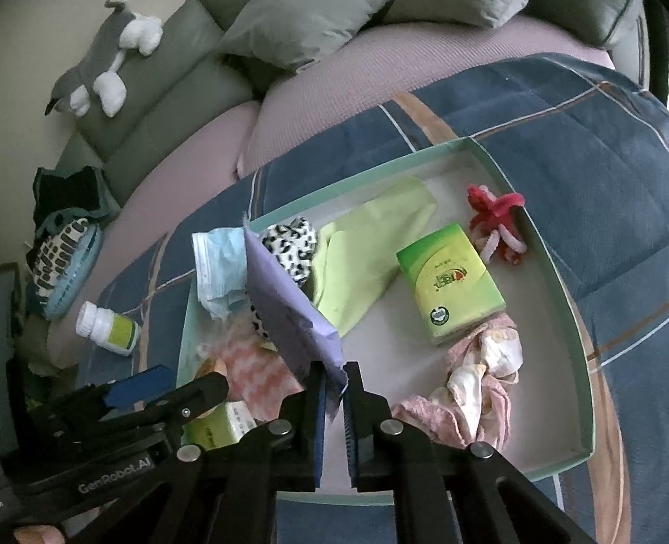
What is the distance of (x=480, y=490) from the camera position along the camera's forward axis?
0.048 meters

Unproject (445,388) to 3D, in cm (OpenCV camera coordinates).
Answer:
(5.7, 5.7, 13.2)

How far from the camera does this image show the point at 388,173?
235mm

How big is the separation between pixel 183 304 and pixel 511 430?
350mm

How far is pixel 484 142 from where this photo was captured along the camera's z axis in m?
0.223

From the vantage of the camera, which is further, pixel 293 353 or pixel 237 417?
pixel 237 417

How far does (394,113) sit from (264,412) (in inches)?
13.47

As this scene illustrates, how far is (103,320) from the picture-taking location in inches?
12.43

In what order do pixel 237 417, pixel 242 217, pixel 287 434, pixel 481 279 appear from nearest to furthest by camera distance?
pixel 287 434 < pixel 481 279 < pixel 237 417 < pixel 242 217

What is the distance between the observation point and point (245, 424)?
0.175m

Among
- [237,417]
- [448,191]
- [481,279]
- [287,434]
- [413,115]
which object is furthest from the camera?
[413,115]

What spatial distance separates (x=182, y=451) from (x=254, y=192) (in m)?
0.351

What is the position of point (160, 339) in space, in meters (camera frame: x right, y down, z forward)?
(-0.221, 0.083, 0.320)

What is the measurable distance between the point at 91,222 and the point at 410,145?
125.4 cm

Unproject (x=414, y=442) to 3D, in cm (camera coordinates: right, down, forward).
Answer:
(2.2, 4.5, 6.7)

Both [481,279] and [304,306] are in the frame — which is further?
[481,279]

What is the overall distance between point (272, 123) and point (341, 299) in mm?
434

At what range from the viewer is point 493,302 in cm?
14.2

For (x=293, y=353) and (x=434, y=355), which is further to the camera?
(x=434, y=355)

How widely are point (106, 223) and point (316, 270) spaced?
50.59 inches

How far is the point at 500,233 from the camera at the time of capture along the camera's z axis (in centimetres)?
15.9

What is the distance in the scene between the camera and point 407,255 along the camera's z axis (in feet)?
0.596

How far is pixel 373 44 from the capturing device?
47.6 centimetres
